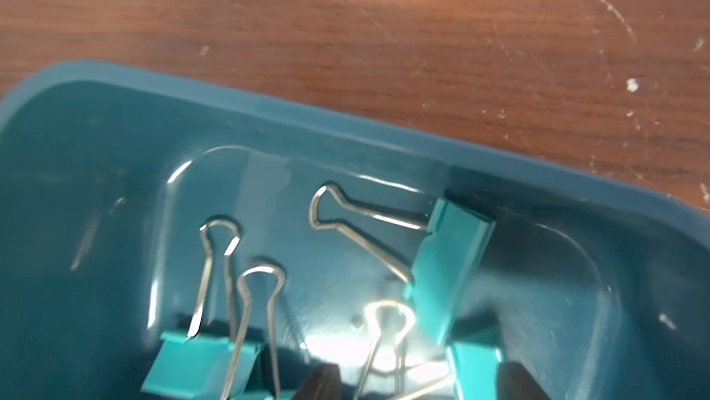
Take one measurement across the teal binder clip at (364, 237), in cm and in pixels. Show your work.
Physical size ≈ 7.8 cm
Edges: (309, 214), (466, 282)
Size in pixels = sqrt((466 - 309)^2 + (282 - 214)^2) = 171 px
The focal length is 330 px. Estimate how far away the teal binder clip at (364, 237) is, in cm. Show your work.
Distance = focal length * physical size / size in pixels = 330 * 7.8 / 171 = 15.1 cm
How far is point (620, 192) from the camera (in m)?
0.082
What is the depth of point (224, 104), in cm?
9.5
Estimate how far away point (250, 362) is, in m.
0.160
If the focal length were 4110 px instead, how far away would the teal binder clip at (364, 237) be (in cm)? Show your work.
Distance = focal length * physical size / size in pixels = 4110 * 7.8 / 171 = 187.5 cm
